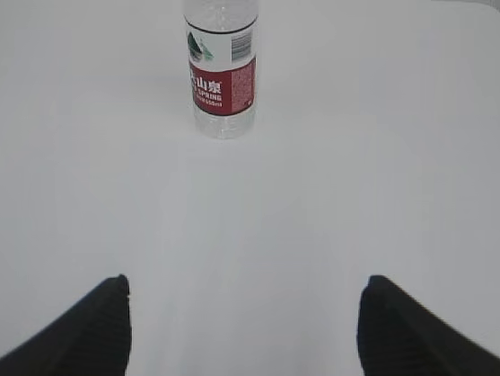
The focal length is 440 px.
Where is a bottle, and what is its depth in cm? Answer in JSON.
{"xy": [221, 26], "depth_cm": 33.0}
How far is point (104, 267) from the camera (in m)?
0.34
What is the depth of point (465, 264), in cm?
35.3
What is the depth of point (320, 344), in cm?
31.1
